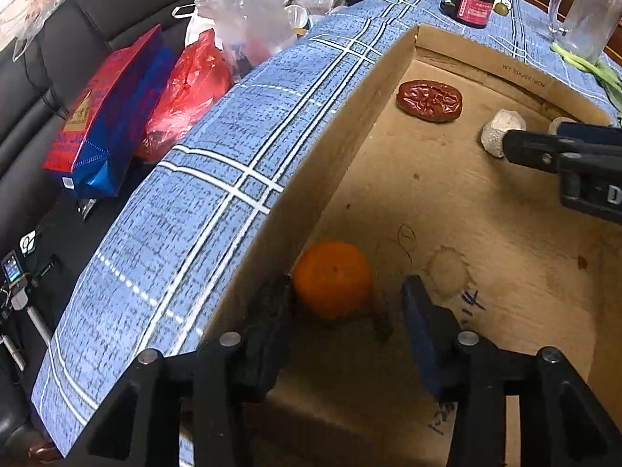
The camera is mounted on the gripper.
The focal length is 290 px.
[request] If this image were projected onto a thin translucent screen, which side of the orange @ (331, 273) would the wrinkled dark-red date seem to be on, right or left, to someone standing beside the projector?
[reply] right
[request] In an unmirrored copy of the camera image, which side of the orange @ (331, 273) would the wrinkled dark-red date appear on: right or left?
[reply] right
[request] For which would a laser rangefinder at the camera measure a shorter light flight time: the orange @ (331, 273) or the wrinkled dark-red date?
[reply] the orange
